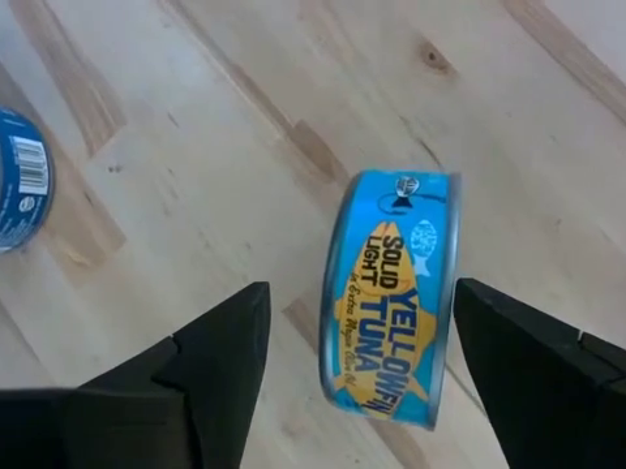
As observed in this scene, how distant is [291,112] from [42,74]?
5.79 inches

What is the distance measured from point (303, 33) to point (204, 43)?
0.051 m

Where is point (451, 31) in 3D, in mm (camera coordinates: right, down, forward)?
(61, -89, 181)

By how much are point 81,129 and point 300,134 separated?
4.84 inches

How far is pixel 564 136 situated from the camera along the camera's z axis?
170 millimetres

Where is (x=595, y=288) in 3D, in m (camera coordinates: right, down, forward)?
(0.116, 0.022, 0.169)

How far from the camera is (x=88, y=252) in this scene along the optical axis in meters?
0.232

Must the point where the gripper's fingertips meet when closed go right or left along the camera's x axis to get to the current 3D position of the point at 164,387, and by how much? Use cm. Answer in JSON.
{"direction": "left", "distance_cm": 3.6}

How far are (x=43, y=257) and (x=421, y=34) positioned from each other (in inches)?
8.98

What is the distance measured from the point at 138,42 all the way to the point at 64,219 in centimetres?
10.3

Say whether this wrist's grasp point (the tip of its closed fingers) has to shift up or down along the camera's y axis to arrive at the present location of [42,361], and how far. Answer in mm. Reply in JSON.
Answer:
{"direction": "down", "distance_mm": 53}

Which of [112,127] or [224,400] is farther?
[112,127]

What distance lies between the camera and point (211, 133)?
21.2cm

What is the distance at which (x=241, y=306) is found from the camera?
0.089 m

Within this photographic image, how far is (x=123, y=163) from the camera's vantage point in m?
0.225

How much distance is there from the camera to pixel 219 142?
0.692 ft

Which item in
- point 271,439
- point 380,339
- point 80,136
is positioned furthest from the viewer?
point 80,136

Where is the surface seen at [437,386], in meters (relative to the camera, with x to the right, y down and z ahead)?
(0.032, 0.039, 0.109)

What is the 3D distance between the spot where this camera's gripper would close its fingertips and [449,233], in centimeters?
2.7

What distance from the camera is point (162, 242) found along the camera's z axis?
0.723 feet

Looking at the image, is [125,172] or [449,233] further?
[125,172]

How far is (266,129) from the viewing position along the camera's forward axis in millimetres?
204

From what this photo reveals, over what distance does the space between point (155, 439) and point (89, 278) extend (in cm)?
20.8

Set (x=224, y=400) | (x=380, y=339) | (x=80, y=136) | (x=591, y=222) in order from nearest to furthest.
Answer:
(x=224, y=400) < (x=380, y=339) < (x=591, y=222) < (x=80, y=136)

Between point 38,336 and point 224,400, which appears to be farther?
point 38,336

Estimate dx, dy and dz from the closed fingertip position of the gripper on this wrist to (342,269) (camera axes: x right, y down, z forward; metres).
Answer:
(-0.008, -0.008, 0.006)

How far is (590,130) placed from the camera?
6.60 inches
